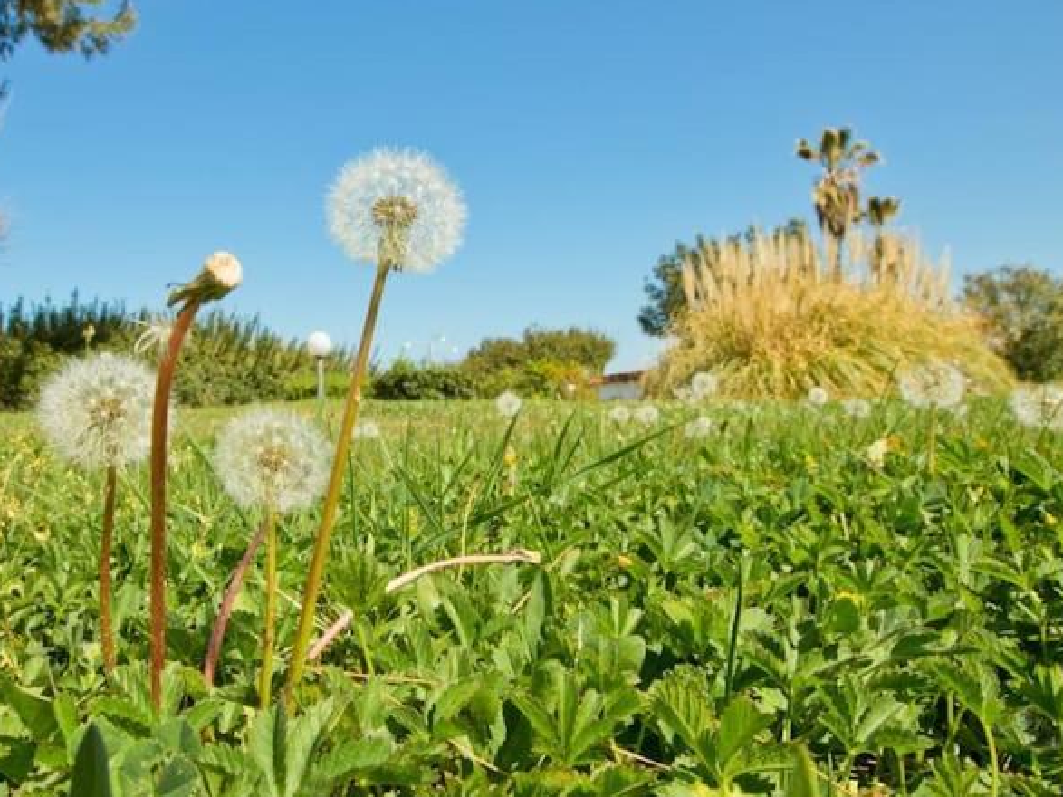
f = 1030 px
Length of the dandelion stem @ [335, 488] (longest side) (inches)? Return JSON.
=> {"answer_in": 6.0}
